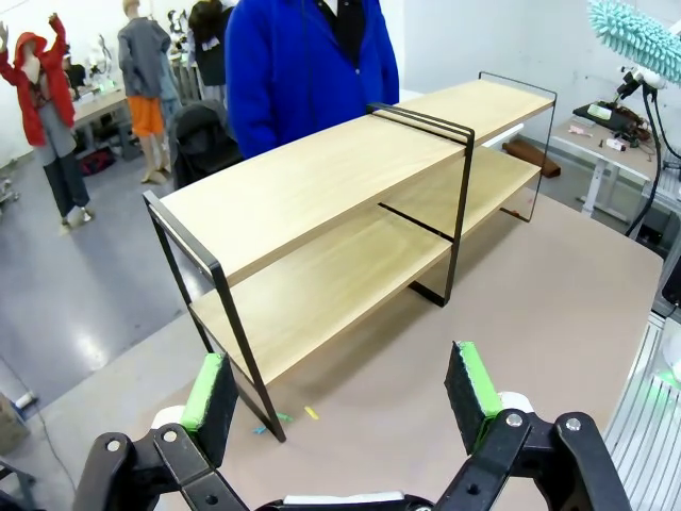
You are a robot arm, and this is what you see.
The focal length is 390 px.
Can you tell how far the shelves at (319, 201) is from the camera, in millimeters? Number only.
423
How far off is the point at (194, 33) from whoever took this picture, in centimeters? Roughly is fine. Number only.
276
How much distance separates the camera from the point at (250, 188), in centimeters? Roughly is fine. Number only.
45
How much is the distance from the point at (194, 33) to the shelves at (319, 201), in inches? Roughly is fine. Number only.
128
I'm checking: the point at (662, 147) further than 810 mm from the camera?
yes
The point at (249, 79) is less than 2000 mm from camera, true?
yes
